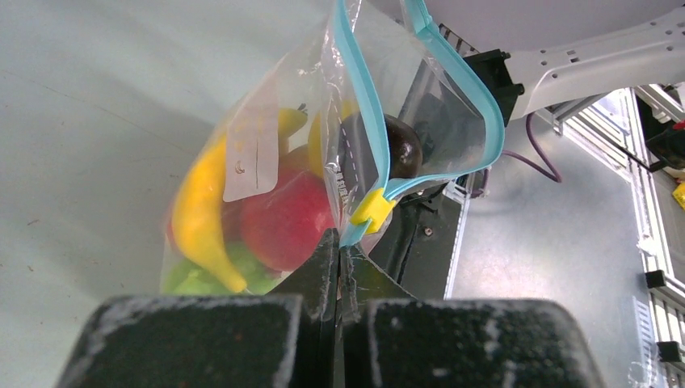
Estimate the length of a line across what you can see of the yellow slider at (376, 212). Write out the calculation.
Actual size ≈ 1.1 cm
Edge pixels: (362, 202), (386, 219)
Size in pixels = √((386 - 362)² + (219 - 202)²) = 29 px
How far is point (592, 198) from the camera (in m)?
0.627
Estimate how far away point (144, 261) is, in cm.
29.2
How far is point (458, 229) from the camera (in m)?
0.457
